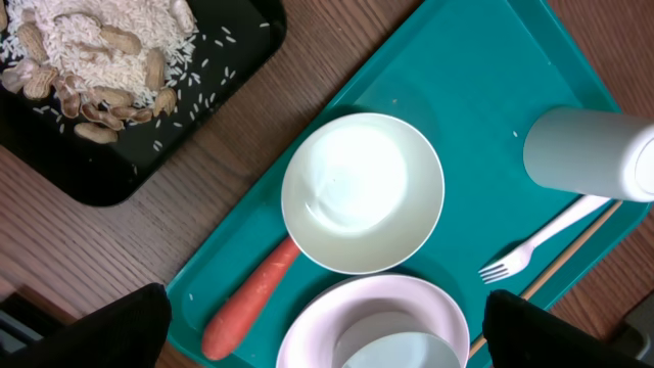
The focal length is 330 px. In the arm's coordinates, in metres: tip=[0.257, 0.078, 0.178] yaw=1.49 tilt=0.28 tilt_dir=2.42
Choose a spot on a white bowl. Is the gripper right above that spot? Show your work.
White bowl: at (364, 184)
Going straight down, the gripper lands at: (291, 186)
Gap right in the image ~ 0.064 m
Gap up in the image ~ -0.009 m
Image right, in the arm's axes = (cos(yaw), sin(yaw)) = (cos(1.49), sin(1.49)) = (0.081, 0.997)
Image up, in the arm's axes = (-sin(yaw), cos(yaw)) = (-0.997, 0.081)
Move = gap right * image right + gap up * image up = 0.064 * (0.081, 0.997) + (-0.009) * (-0.997, 0.081) = (0.014, 0.063) m
Goal = tip + move = (0.257, 0.078) + (0.014, 0.063) = (0.271, 0.141) m
Distance to move = sqrt(0.014**2 + 0.063**2) = 0.065 m
Lined up (within 0.02 m)? 0.065 >= 0.02, so no
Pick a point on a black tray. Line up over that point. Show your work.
Black tray: at (98, 172)
Going straight down, the gripper lands at: (291, 186)
Gap right in the image ~ -0.143 m
Gap up in the image ~ 0.005 m
Image right, in the arm's axes = (cos(yaw), sin(yaw)) = (cos(1.49), sin(1.49)) = (0.081, 0.997)
Image up, in the arm's axes = (-sin(yaw), cos(yaw)) = (-0.997, 0.081)
Move = gap right * image right + gap up * image up = -0.143 * (0.081, 0.997) + 0.005 * (-0.997, 0.081) = (-0.017, -0.142) m
Goal = tip + move = (0.257, 0.078) + (-0.017, -0.142) = (0.240, -0.064) m
Distance to move = sqrt((-0.017)**2 + (-0.142)**2) = 0.143 m
Lined up already (within 0.02 m)? 0.143 >= 0.02, so no
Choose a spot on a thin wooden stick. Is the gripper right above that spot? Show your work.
Thin wooden stick: at (587, 234)
Going straight down, the gripper lands at: (291, 186)
Gap right in the image ~ 0.296 m
Gap up in the image ~ -0.064 m
Image right, in the arm's axes = (cos(yaw), sin(yaw)) = (cos(1.49), sin(1.49)) = (0.081, 0.997)
Image up, in the arm's axes = (-sin(yaw), cos(yaw)) = (-0.997, 0.081)
Move = gap right * image right + gap up * image up = 0.296 * (0.081, 0.997) + (-0.064) * (-0.997, 0.081) = (0.088, 0.290) m
Goal = tip + move = (0.257, 0.078) + (0.088, 0.290) = (0.345, 0.368) m
Distance to move = sqrt(0.088**2 + 0.290**2) = 0.303 m
Lined up (within 0.02 m)? 0.303 >= 0.02, so no
